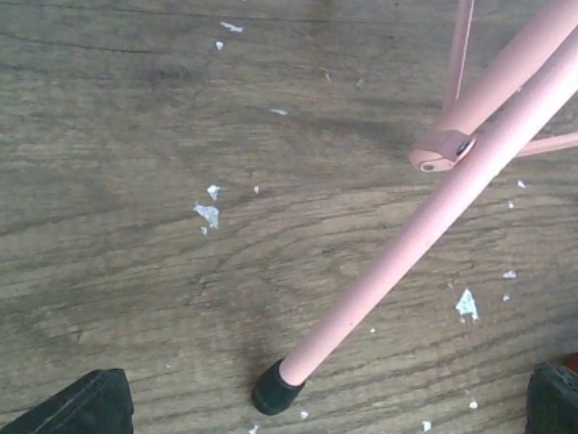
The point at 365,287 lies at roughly 20.8 cm from the camera.
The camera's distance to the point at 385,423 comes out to 27.6 cm.
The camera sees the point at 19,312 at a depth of 25.2 cm.
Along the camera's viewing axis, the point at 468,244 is 34.0 cm out.
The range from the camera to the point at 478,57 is 42.0 cm.
